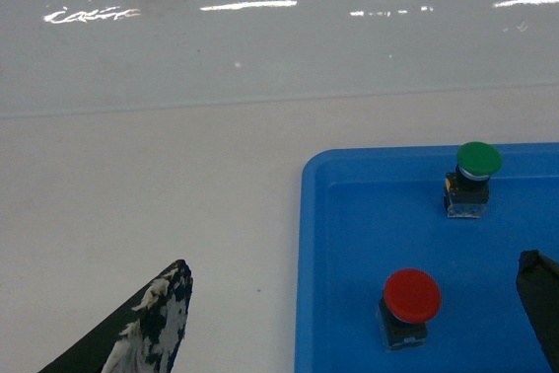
The approach depth from the fingertips to the red button at (410, 297) is about eleven centimetres.
To point right at the red button at (410, 297), I need to shift five centimetres to the right and thirteen centimetres down.
